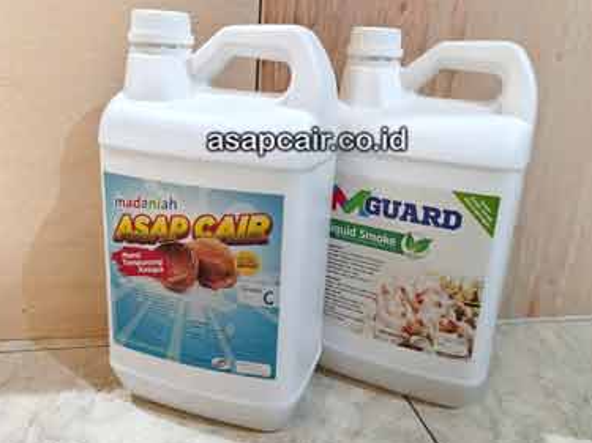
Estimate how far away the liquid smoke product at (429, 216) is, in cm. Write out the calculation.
Opposite edges: (446, 41), (402, 394)
Actual size ≈ 34.2 cm
Apparent size = √((446 - 402)² + (394 - 41)²) = 356 px
Focal length ≈ 500 px
Depth = focal length × actual size / apparent size = 500 × 34.2 / 356 = 48.0 cm
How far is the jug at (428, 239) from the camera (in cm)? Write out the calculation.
Opposite edges: (451, 41), (409, 396)
Actual size ≈ 34.5 cm
Apparent size = √((451 - 409)² + (396 - 41)²) = 357 px
Depth = focal length × actual size / apparent size = 500 × 34.5 / 357 = 48.3 cm
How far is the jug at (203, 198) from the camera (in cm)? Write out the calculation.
Opposite edges: (235, 24), (203, 417)
Actual size ≈ 34.4 cm
Apparent size = √((235 - 203)² + (417 - 24)²) = 394 px
Depth = focal length × actual size / apparent size = 500 × 34.4 / 394 = 43.7 cm
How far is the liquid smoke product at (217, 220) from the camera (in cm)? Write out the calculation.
Opposite edges: (230, 25), (203, 417)
Actual size ≈ 34.3 cm
Apparent size = √((230 - 203)² + (417 - 25)²) = 393 px
Depth = focal length × actual size / apparent size = 500 × 34.3 / 393 = 43.6 cm
